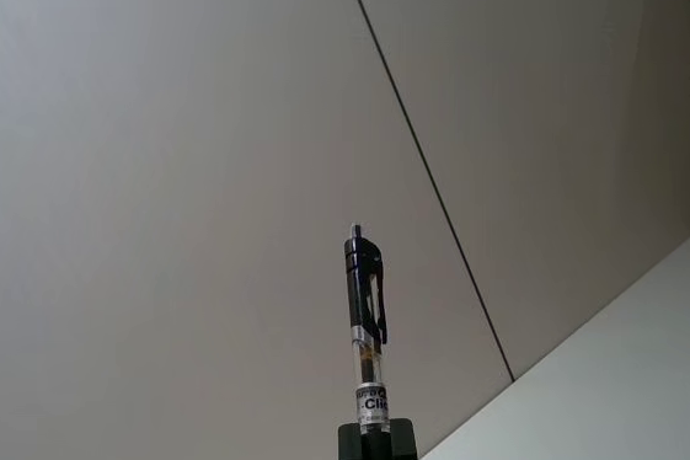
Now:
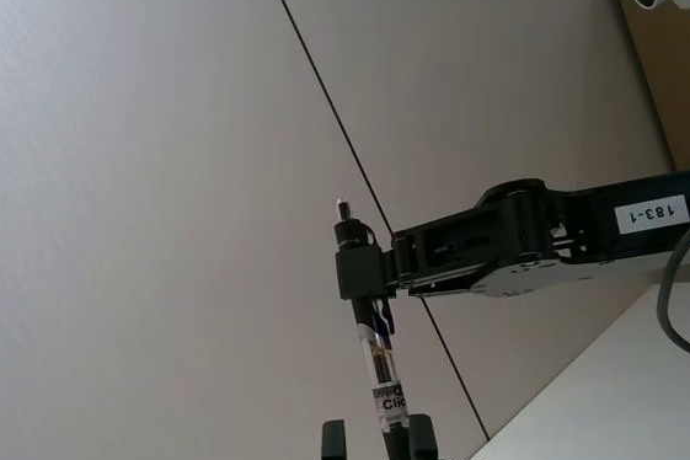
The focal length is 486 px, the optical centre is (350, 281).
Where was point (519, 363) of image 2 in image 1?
[550, 306]
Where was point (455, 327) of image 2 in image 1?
[488, 266]
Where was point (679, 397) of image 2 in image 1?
out of view
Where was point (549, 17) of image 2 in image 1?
out of view
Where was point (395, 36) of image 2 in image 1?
out of view
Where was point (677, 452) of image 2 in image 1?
out of view
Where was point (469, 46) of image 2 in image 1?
out of view
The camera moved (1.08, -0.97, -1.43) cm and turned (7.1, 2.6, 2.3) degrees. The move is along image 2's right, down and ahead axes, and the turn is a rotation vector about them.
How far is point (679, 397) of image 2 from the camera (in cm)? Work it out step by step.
In image 1: out of view, so can't triangulate
Depth by eye ≈ 59.7 cm
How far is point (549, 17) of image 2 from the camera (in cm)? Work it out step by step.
In image 1: out of view, so can't triangulate
Depth by eye ≈ 77.6 cm
